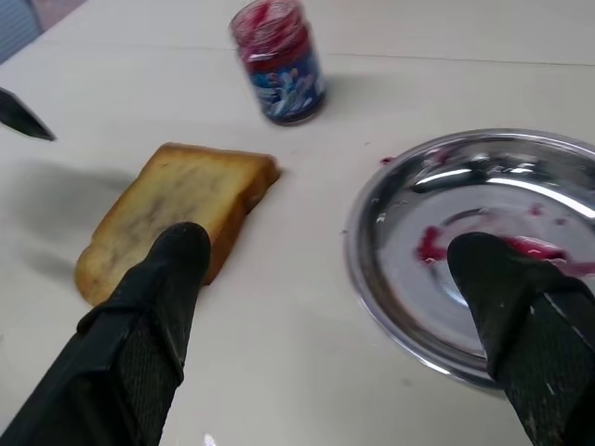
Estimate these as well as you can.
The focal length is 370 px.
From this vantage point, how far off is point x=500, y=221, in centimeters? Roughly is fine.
20 cm
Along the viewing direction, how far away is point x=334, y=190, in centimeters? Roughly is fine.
25 cm
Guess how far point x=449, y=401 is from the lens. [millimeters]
158 mm
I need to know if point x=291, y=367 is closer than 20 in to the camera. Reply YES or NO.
YES
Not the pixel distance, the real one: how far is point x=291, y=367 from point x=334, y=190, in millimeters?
117 mm
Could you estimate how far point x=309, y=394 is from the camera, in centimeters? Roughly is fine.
18 cm
